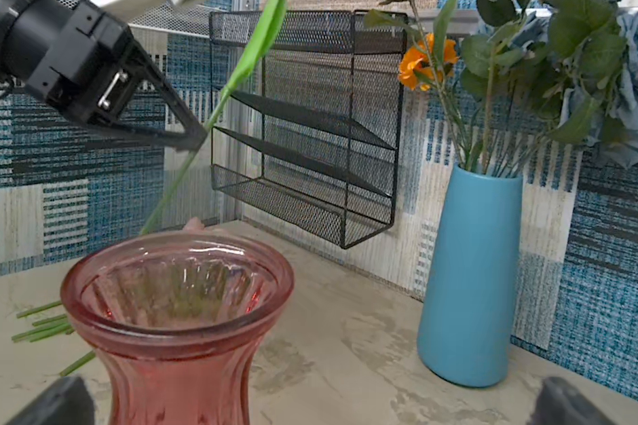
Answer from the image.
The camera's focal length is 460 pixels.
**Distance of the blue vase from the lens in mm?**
481 mm

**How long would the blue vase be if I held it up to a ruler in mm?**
211 mm

